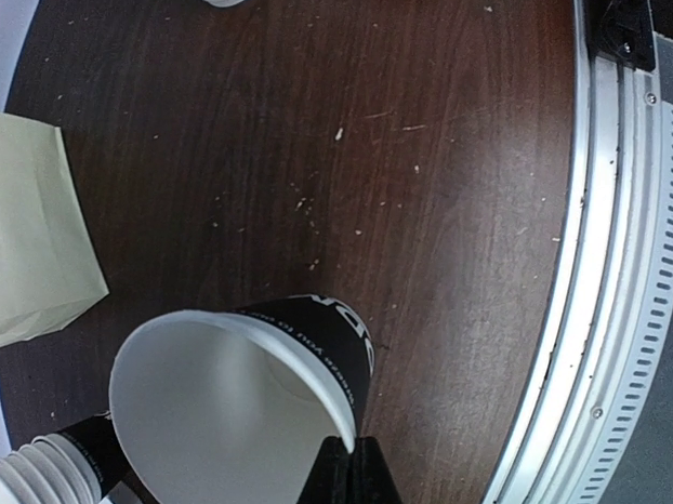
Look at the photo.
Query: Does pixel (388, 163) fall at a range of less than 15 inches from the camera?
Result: yep
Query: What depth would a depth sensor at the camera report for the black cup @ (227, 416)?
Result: 5.8 inches
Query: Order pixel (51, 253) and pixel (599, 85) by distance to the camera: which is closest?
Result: pixel (599, 85)
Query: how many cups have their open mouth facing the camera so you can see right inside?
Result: Just one, the one by the gripper.
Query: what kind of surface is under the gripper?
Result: It's a dark brown wood-grain surface with light scuffs and specks.
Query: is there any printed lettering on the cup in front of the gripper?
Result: Yes, there's white lettering on its dark outer side.
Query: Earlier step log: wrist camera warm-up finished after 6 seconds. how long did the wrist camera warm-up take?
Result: 6 seconds
